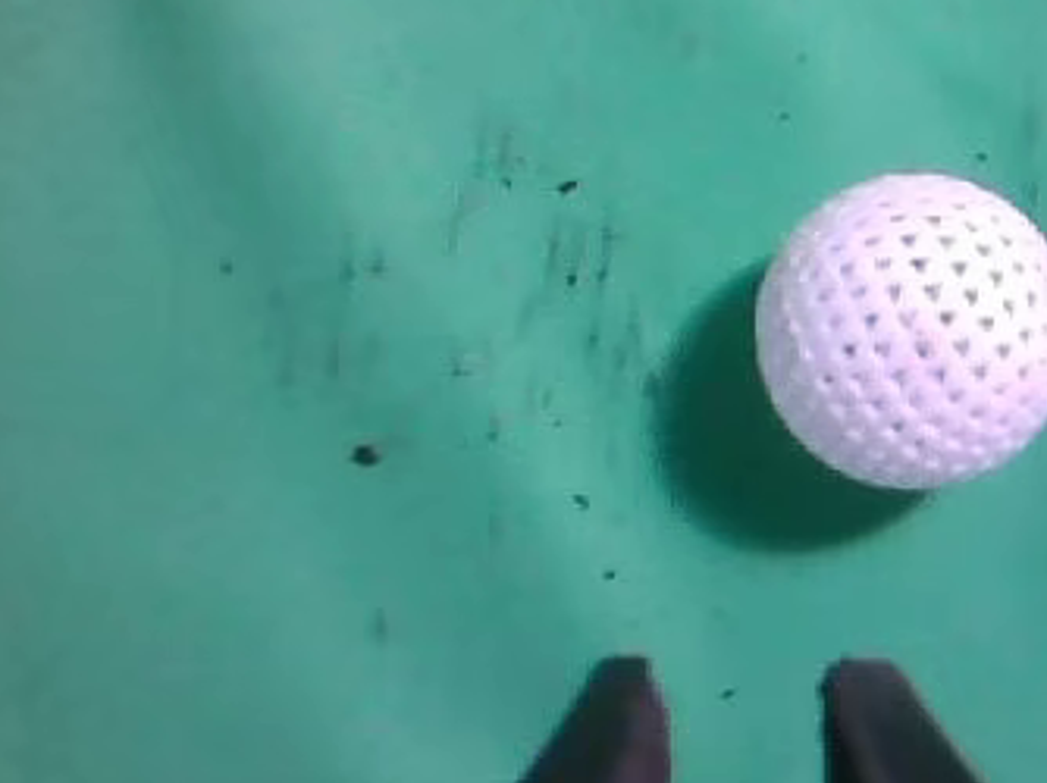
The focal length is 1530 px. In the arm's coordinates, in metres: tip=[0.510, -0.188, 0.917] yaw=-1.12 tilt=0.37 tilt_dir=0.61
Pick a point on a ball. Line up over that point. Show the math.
Ball: at (916, 333)
Where the gripper would land: (762, 462)
Gap right in the image ≈ 0.019 m
Gap up in the image ≈ 0.021 m
Image right, in the arm's axes = (cos(yaw), sin(yaw)) = (cos(-1.12), sin(-1.12)) = (0.436, -0.900)
Image up, in the arm's axes = (-sin(yaw), cos(yaw)) = (0.900, 0.436)
Move = gap right · image right + gap up · image up = 0.019 · (0.436, -0.900) + 0.021 · (0.900, 0.436) = (0.027, -0.008) m
Target = tip + move = (0.510, -0.188) + (0.027, -0.008) = (0.537, -0.196) m
Distance to move = √(0.027² + (-0.008)²) = 0.028 m
Lined up before moving (within 0.02 m)? 0.028 ≥ 0.02, so no
